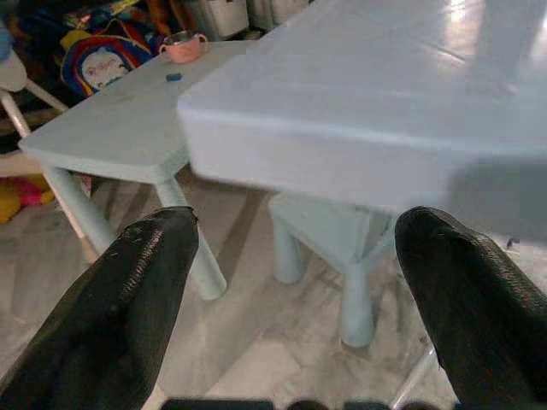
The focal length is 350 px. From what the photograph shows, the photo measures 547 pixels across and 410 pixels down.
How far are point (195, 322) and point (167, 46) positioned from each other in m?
0.850

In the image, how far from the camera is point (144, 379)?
0.226 ft

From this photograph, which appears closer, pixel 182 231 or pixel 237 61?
pixel 182 231

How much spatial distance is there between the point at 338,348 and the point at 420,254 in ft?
2.782

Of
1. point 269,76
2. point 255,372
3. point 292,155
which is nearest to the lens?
point 292,155

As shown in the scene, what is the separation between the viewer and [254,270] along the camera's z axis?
1.066 meters

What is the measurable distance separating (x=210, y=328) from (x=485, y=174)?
91.2 cm

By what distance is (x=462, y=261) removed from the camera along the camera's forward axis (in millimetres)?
71

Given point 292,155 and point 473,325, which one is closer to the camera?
point 473,325

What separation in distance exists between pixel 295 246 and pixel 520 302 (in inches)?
33.54

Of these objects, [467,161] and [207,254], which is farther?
[207,254]

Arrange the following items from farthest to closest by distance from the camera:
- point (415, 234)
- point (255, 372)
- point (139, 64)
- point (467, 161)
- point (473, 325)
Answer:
point (139, 64) → point (255, 372) → point (467, 161) → point (415, 234) → point (473, 325)

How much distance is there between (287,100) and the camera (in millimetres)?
192

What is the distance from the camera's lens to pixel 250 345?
2.930 ft

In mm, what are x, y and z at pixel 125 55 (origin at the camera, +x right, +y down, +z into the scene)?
(-557, -554, 1281)

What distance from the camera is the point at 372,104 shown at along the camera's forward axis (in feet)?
0.585

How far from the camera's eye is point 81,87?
1.261 metres

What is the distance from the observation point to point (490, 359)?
0.064 meters

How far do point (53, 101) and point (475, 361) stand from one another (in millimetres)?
1497

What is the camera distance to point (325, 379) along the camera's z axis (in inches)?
31.89

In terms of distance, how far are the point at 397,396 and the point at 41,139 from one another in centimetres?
105.7

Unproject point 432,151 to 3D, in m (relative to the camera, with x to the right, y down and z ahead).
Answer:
(0.067, -0.023, 0.149)

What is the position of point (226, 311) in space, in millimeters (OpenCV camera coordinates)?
(-138, 296, 976)
